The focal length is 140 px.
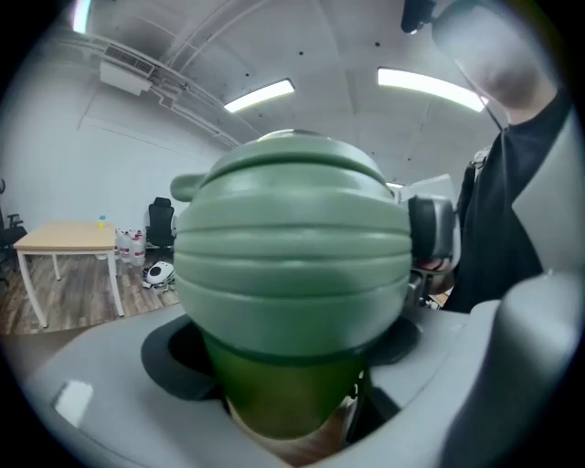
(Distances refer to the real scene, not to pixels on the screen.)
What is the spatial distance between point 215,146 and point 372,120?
12.235 ft

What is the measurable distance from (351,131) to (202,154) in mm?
3670

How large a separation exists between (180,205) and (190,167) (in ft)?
2.887

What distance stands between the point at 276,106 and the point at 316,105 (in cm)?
91.5

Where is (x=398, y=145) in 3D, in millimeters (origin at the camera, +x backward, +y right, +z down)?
(-2658, 2861, -2213)

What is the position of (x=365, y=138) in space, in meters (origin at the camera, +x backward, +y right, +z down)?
(-2.922, 1.995, -2.417)

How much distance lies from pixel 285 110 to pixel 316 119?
764 mm

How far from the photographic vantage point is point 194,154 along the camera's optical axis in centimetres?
252.7

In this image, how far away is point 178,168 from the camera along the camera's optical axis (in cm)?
233.9

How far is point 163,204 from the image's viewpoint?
214.2 centimetres

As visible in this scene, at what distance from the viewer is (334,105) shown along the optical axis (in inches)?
85.08

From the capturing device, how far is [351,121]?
2476 mm

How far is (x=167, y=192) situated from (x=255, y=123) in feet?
9.568

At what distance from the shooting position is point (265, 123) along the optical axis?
10.598 feet

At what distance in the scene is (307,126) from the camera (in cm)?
308.3

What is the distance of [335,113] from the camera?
2397 millimetres

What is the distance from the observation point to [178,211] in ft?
8.523

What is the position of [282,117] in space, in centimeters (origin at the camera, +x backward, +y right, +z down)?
(-287.5, -14.4, -285.0)
